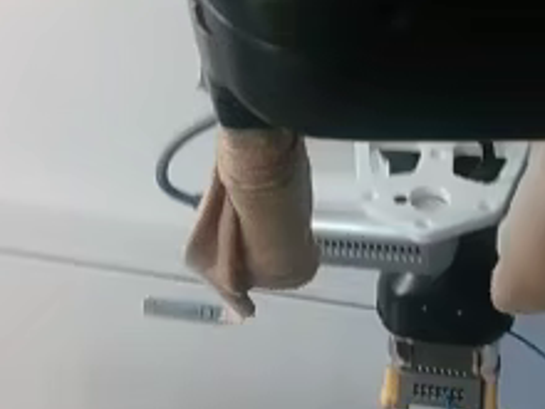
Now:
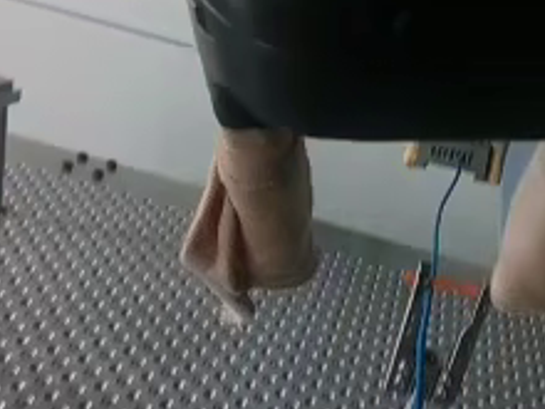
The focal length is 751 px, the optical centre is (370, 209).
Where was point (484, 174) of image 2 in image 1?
out of view
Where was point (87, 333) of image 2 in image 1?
out of view
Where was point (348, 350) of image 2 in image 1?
out of view
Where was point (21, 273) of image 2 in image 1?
out of view
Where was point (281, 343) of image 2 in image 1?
out of view
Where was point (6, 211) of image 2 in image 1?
out of view
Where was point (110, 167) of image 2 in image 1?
out of view
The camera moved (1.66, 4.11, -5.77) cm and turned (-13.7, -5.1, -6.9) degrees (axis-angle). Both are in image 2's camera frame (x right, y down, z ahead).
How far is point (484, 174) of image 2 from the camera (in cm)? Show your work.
In image 1: out of view, so can't triangulate
Estimated depth ≈ 48.0 cm
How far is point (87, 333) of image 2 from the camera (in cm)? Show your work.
In image 1: out of view, so can't triangulate
Estimated depth ≈ 49.2 cm
